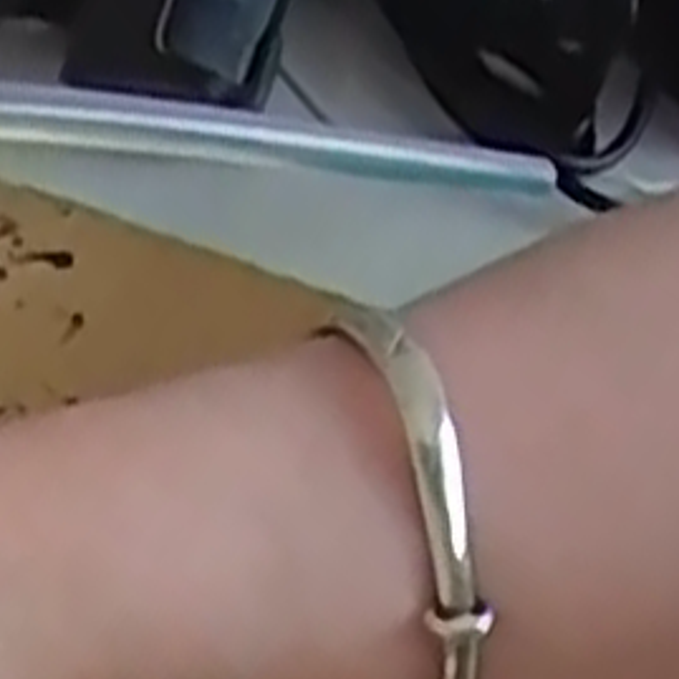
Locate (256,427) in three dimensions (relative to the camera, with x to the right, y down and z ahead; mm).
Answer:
(-10, 11, 216)

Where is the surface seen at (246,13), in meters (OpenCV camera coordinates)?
(-0.016, -0.056, 0.307)

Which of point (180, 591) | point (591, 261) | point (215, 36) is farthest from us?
point (215, 36)

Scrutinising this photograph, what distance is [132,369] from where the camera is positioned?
286 mm

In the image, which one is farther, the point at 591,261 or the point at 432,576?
the point at 591,261

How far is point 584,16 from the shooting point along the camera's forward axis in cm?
31.9

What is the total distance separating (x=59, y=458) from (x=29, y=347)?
0.280ft

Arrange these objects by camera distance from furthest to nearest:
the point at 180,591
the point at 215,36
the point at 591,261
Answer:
the point at 215,36 > the point at 591,261 > the point at 180,591

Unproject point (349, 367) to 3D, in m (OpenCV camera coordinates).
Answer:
(0.001, 0.004, 0.222)

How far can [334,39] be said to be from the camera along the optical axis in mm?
350

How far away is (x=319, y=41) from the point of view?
349 millimetres

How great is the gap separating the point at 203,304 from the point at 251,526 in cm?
9.7

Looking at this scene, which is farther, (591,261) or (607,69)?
(607,69)

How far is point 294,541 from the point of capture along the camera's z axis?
21.0cm

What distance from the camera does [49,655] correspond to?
7.99 inches

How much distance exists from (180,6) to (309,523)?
122 mm

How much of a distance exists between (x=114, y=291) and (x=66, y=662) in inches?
4.25

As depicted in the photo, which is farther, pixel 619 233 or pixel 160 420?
pixel 619 233

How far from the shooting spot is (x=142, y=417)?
0.711ft

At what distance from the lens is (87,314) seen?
0.298 metres

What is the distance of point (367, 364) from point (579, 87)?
0.415ft

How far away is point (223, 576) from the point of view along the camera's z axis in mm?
207

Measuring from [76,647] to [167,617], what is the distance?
0.037ft
